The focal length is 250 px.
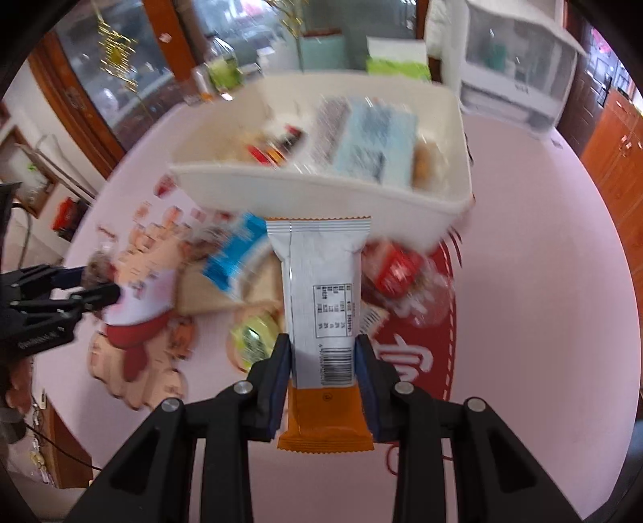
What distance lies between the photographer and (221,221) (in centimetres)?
26.9

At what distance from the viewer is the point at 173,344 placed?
0.211 m

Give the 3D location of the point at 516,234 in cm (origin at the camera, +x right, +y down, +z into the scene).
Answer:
(22.4, -4.9, 21.6)

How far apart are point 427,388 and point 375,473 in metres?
0.082

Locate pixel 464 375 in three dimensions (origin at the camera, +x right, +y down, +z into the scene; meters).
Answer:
(0.119, 0.082, 0.169)

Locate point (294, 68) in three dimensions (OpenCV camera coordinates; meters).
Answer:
(-0.062, -0.462, 0.398)

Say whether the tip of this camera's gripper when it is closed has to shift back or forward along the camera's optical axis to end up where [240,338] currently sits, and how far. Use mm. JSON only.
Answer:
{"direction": "forward", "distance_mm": 64}

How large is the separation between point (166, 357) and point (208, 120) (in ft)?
0.933

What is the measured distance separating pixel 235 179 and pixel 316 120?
12.2 cm

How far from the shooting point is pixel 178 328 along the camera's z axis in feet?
0.713

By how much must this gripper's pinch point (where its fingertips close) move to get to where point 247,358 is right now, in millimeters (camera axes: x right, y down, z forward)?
(-64, 31, 62)

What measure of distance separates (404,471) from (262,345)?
0.158 m

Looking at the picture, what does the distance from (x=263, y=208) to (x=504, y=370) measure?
0.951 feet

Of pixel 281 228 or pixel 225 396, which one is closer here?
pixel 225 396

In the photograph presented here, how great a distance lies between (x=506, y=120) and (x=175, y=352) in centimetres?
65.9

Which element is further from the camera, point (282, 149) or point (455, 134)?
point (282, 149)

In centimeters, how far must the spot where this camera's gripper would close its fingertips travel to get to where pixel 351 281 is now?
4.3

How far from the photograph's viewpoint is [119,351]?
0.214 m

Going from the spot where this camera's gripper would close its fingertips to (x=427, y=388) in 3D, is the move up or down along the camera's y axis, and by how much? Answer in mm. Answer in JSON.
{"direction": "down", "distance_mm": 53}

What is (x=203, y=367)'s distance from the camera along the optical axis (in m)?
0.199

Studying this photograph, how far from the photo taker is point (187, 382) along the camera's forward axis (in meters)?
0.193

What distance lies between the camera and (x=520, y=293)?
18.9cm

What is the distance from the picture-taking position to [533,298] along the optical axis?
0.603 feet

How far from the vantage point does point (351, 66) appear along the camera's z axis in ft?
1.248

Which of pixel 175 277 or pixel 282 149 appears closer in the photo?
pixel 175 277

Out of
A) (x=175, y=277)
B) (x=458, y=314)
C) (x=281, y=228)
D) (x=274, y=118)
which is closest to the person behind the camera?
(x=281, y=228)

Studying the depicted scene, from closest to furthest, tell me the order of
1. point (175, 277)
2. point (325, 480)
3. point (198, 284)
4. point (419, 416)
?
point (419, 416)
point (325, 480)
point (198, 284)
point (175, 277)
